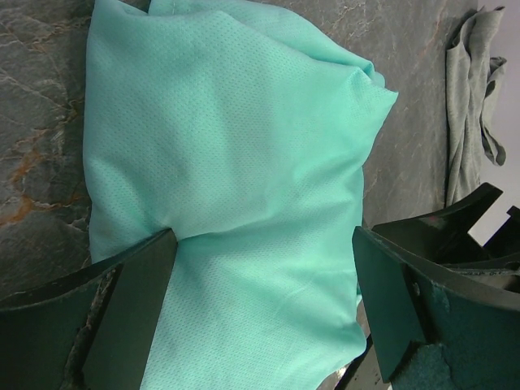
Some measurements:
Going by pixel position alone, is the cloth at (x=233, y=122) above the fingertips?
yes
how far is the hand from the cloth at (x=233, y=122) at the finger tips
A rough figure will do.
5 cm
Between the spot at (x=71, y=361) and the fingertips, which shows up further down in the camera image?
the spot at (x=71, y=361)
